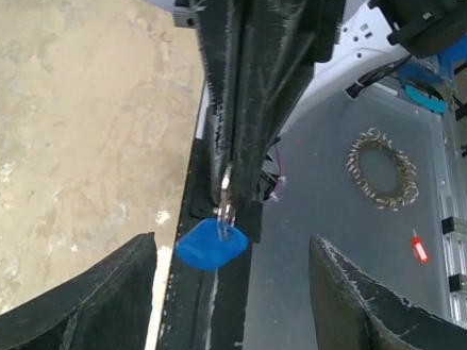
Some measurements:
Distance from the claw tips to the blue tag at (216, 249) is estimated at 1.1in.
